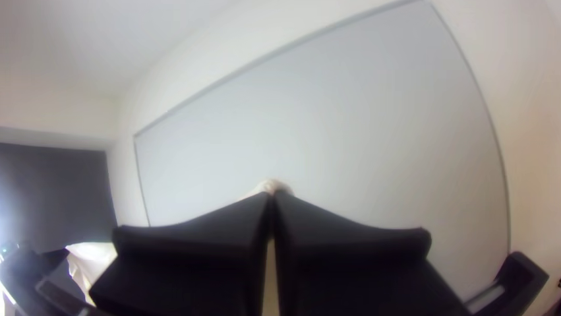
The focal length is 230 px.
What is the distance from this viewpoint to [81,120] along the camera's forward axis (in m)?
1.19

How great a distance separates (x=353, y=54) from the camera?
773 millimetres

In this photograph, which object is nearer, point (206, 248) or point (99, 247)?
point (206, 248)

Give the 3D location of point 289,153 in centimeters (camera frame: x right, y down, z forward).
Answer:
(3.3, -1.8, 87.5)

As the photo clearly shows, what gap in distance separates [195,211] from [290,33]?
3.122ft

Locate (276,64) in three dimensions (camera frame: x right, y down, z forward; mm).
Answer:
(-15, -390, 891)

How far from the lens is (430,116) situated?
2.205ft

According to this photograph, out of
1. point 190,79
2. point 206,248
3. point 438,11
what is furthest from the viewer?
point 190,79

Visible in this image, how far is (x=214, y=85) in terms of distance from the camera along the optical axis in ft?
3.32

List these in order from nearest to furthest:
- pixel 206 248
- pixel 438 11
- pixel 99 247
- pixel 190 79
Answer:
pixel 206 248, pixel 438 11, pixel 190 79, pixel 99 247

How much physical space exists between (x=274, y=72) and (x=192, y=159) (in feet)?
1.90

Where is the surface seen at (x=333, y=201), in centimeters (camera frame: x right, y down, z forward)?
(19.3, 16.2, 80.9)

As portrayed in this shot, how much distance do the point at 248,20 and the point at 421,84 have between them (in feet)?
2.74

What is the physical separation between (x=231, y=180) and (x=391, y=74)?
78.4cm

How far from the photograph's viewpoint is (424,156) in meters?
0.68

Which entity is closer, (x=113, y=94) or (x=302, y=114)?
(x=302, y=114)

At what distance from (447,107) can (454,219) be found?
40.9 cm

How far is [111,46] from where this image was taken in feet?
3.13

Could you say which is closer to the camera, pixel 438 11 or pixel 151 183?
pixel 438 11

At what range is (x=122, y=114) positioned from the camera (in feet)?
4.50

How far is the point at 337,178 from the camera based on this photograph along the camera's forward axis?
0.81 metres

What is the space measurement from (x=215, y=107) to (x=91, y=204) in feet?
4.80

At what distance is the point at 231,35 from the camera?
0.98 meters
